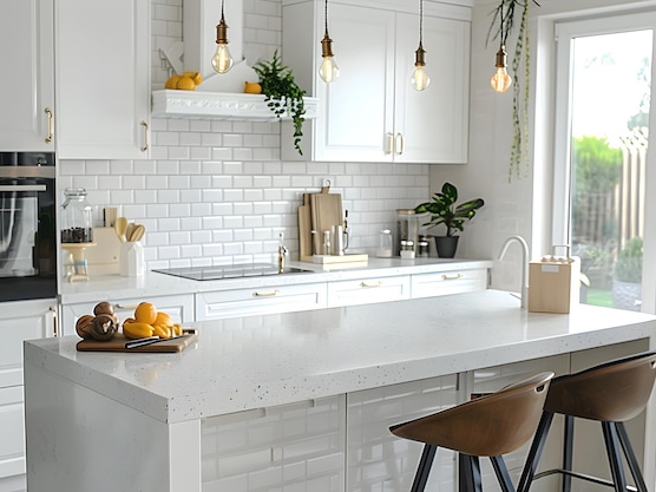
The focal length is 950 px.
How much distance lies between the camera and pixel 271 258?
6053 millimetres

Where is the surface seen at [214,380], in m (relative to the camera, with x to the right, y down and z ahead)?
(-0.32, 0.38, 2.70)

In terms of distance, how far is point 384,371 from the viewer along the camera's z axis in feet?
9.73

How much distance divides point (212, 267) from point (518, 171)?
6.94ft

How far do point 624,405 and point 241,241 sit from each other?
3.02 meters

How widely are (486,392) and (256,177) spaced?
8.72 ft

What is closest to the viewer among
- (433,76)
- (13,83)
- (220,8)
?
(13,83)

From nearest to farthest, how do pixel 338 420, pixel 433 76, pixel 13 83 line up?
1. pixel 338 420
2. pixel 13 83
3. pixel 433 76

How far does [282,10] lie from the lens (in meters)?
5.95

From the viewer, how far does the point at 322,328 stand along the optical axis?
11.8ft

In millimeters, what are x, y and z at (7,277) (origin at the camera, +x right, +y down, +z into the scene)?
(-1498, 149, 4432)

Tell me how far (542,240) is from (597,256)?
395 mm

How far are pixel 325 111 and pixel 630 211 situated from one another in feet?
6.47

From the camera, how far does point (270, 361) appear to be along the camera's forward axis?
9.76ft

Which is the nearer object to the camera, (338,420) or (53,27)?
(338,420)

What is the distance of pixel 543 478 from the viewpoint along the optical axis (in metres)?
4.11

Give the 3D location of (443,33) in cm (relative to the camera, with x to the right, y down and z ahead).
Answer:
(77, -141, 632)

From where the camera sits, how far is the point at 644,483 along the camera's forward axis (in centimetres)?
390

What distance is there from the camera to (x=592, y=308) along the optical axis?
13.7 ft

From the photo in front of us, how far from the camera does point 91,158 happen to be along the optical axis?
193 inches

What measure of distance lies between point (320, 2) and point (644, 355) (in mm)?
3126

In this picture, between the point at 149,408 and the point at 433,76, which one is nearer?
the point at 149,408

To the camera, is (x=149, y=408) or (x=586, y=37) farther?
(x=586, y=37)
